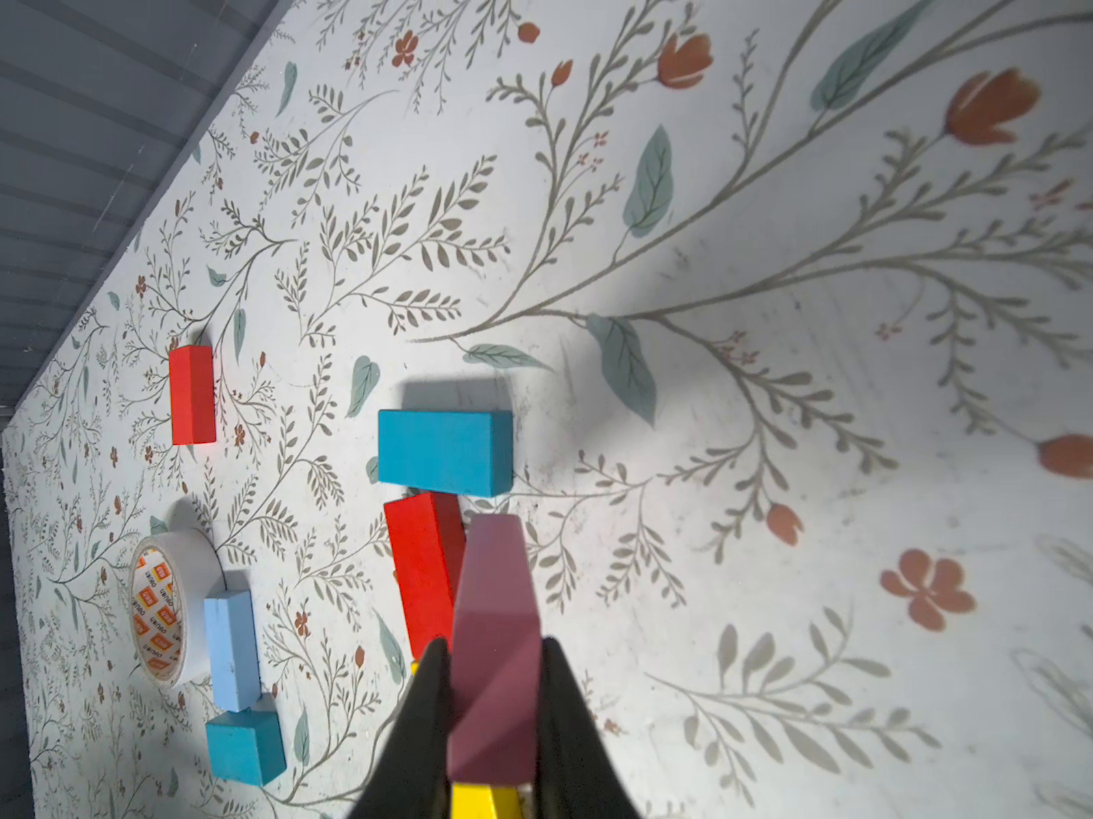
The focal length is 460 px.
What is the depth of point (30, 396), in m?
0.549
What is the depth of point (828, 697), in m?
0.123
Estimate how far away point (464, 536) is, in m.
0.190
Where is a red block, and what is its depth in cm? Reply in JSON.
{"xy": [188, 360], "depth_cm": 29.5}
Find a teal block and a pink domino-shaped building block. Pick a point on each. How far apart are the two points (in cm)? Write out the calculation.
Teal block: pixel (438, 450), depth ≈ 17.9 cm
Pink domino-shaped building block: pixel (498, 621), depth ≈ 7.9 cm
Difference in the image plane ≈ 2.9 cm
Depth difference = 17.9 - 7.9 = 10.0 cm
Straight-line distance = √(difference in the image plane² + depth difference²) = √(2.9² + 10.0²) = 10.4 cm
